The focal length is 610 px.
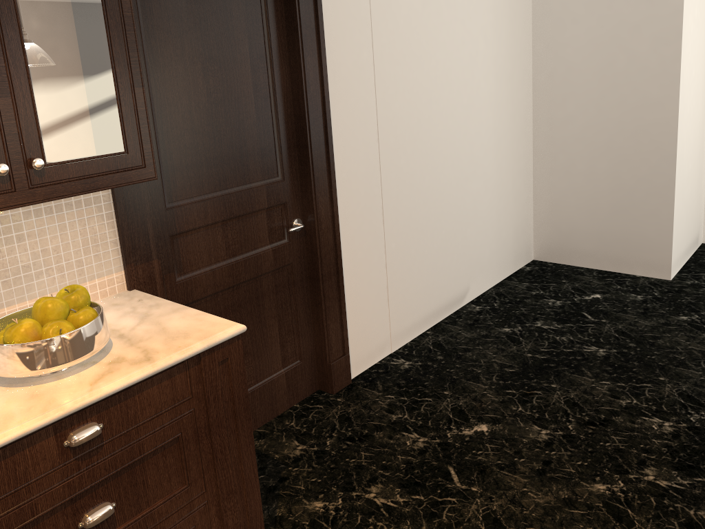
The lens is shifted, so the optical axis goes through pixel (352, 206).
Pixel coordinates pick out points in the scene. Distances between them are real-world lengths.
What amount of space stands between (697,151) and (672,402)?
2.53m

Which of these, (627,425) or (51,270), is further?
(627,425)

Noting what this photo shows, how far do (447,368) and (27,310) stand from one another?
223 centimetres

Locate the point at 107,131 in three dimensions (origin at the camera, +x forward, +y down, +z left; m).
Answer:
(1.80, -0.22, 0.73)

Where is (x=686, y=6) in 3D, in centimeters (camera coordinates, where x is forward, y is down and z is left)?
(401, -132, -221)

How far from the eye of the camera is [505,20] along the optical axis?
4283 millimetres

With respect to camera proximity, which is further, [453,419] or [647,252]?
[647,252]

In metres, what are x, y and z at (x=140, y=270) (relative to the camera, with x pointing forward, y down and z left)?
(2.25, 0.23, 0.79)

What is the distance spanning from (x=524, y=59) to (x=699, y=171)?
5.54ft

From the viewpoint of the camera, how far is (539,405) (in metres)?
2.92

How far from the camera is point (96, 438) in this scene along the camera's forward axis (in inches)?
60.2

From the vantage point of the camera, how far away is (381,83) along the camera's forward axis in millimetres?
3269

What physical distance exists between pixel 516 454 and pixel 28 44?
7.72 ft

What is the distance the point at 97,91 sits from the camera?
1770mm

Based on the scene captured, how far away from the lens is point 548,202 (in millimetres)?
4837

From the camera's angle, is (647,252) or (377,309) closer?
(377,309)

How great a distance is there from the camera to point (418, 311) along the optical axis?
3753mm

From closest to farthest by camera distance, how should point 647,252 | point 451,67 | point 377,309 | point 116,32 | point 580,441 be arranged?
point 116,32
point 580,441
point 377,309
point 451,67
point 647,252

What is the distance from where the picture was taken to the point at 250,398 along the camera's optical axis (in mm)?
2845

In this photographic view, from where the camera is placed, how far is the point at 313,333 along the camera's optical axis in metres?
3.14

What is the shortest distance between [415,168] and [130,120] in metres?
2.03

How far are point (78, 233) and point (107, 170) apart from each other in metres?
0.38

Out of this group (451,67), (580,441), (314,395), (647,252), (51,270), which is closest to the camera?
(51,270)
